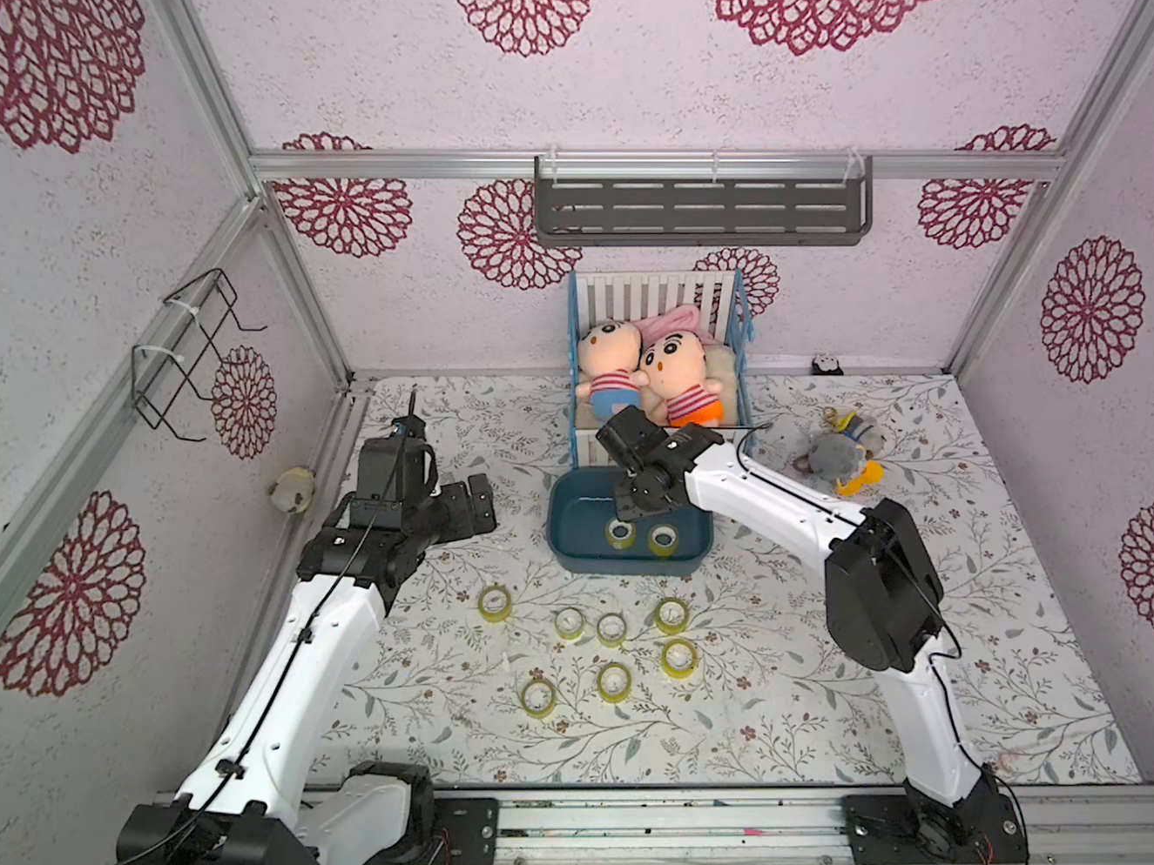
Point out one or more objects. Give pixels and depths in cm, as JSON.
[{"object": "yellow tape roll", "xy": [495, 603], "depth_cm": 94.5}]
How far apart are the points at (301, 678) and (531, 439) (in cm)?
70.3
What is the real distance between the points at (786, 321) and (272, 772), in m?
1.058
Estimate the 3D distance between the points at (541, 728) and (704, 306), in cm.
73.2
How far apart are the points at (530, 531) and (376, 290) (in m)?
0.509
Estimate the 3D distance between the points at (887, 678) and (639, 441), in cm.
34.6
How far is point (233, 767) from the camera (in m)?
0.413
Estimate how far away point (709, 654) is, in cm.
89.5
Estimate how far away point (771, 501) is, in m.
0.607
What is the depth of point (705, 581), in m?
0.966
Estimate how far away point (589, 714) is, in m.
0.847
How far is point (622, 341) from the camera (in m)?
1.079
